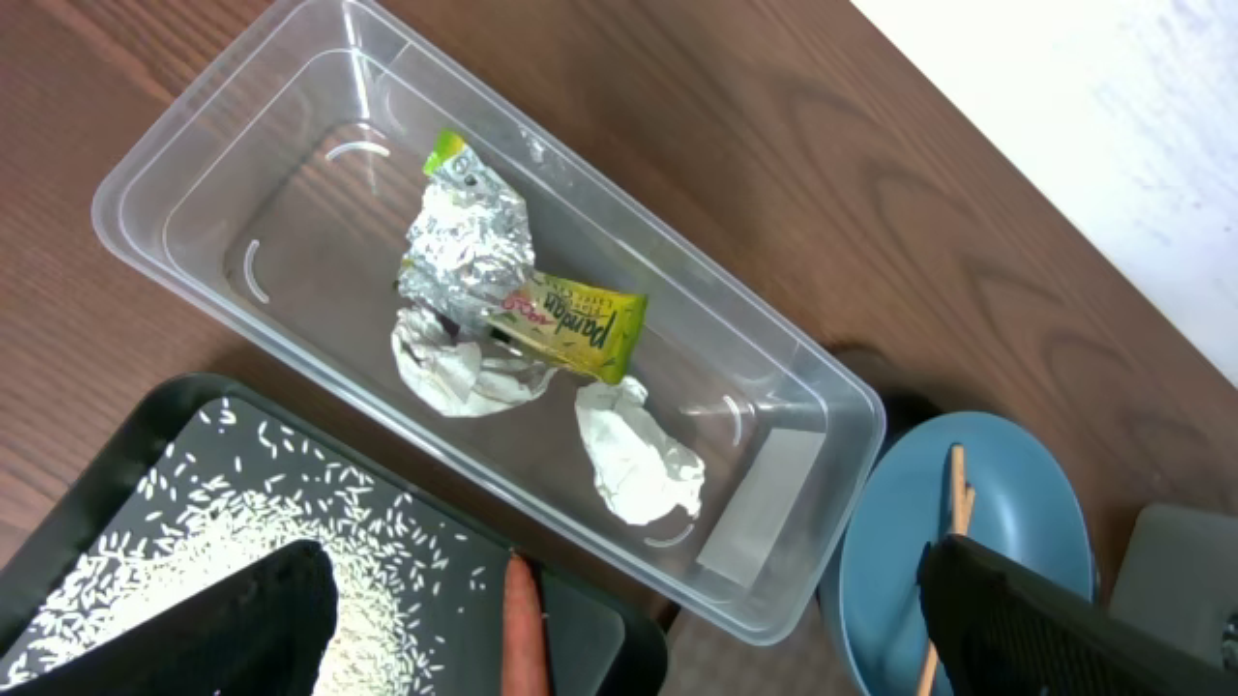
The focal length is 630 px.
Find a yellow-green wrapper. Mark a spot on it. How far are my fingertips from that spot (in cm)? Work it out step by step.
Where the fingertips would meet: pixel (616, 571), depth ~ 9.5 cm
Yellow-green wrapper: pixel (577, 321), depth ~ 32.2 cm
Forward = object depth - fingertip depth = 32.2 - 9.5 = 22.7 cm
Right of the fingertips ~ -2.2 cm
Down from the fingertips ~ -4.8 cm
Straight-line distance = sqrt(forward**2 + right**2 + down**2) = sqrt(22.7**2 + (-2.2)**2 + (-4.8)**2) = 23.3 cm
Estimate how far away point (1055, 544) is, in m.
0.419
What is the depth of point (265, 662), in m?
0.080
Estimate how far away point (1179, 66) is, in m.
0.377
